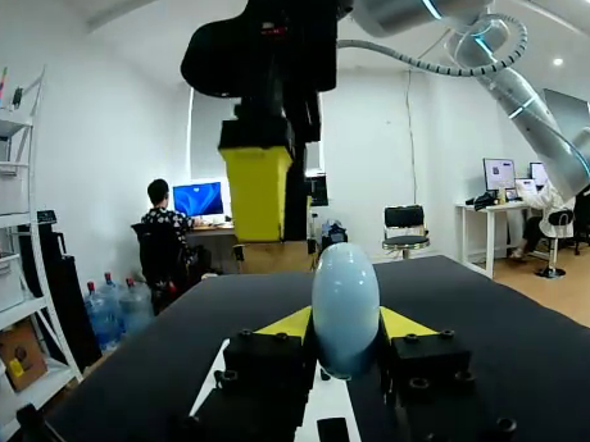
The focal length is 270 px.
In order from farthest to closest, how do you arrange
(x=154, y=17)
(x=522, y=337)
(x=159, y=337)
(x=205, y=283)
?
1. (x=154, y=17)
2. (x=205, y=283)
3. (x=159, y=337)
4. (x=522, y=337)

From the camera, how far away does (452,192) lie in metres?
2.546

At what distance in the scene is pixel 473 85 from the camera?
7.930 feet

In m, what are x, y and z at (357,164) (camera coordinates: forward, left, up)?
(2.812, -0.662, 0.609)

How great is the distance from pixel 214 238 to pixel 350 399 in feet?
9.148

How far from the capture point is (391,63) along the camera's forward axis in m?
2.591

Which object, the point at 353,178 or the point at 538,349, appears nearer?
the point at 538,349

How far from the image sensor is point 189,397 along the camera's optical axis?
9.38 inches

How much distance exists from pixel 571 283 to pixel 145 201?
416.7cm

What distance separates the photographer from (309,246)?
1.546 metres

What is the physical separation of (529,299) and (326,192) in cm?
252.8

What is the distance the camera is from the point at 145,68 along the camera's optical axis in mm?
2298

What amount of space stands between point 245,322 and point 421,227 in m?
1.923

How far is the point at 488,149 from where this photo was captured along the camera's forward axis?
8.115 ft

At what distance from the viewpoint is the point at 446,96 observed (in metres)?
2.473

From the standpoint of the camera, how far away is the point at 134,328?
1574 millimetres

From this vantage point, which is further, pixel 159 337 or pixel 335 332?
pixel 159 337

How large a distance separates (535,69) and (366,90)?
2334 mm

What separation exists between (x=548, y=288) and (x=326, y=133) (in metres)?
2.708

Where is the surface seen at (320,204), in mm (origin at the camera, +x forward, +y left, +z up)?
(2796, -258, 173)

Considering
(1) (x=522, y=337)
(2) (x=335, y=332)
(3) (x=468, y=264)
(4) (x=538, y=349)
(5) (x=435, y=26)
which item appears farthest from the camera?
(3) (x=468, y=264)

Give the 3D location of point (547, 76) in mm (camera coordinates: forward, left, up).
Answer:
(2000, -3255, 1957)

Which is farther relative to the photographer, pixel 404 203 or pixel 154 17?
pixel 404 203
